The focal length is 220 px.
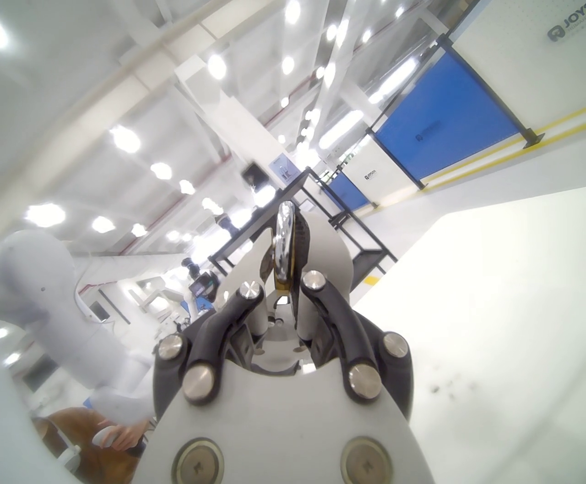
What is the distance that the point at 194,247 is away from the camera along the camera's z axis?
18.534 feet

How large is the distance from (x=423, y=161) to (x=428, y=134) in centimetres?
45.8

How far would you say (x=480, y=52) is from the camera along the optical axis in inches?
60.55

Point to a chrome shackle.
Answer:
(283, 229)

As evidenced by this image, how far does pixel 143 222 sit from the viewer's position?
432.5cm

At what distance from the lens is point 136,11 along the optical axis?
178.9 cm

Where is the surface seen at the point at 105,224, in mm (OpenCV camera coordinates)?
(-3191, -151, 3574)

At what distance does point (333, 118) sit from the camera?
512.0cm

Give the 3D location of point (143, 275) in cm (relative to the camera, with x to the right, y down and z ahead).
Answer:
(-350.2, 97.9, 501.5)

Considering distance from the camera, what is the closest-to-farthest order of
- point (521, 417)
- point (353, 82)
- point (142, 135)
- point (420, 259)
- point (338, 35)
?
point (521, 417)
point (420, 259)
point (142, 135)
point (338, 35)
point (353, 82)

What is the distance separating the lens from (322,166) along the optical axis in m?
5.289

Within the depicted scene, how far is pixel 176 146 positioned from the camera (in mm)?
3448

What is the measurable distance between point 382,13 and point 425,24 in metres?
1.262

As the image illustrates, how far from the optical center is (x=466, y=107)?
1955 millimetres

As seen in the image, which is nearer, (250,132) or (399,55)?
(250,132)

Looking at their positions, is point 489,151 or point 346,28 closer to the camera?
point 489,151

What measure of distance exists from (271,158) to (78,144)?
2.112 meters

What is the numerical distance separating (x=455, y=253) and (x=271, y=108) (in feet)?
14.471
